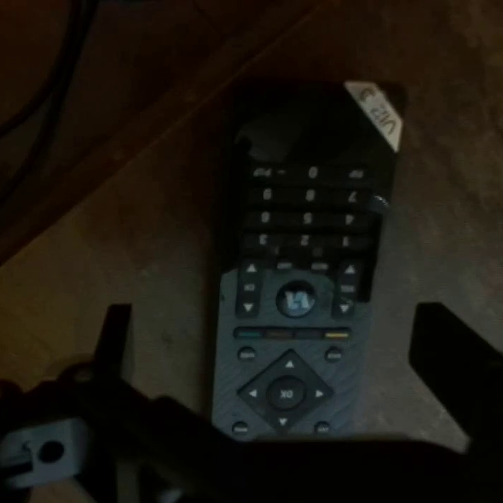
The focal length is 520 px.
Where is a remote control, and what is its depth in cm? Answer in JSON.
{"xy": [318, 130], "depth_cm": 15.6}
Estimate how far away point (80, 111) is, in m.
0.30
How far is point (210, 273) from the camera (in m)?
0.20
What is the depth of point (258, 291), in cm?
17.0
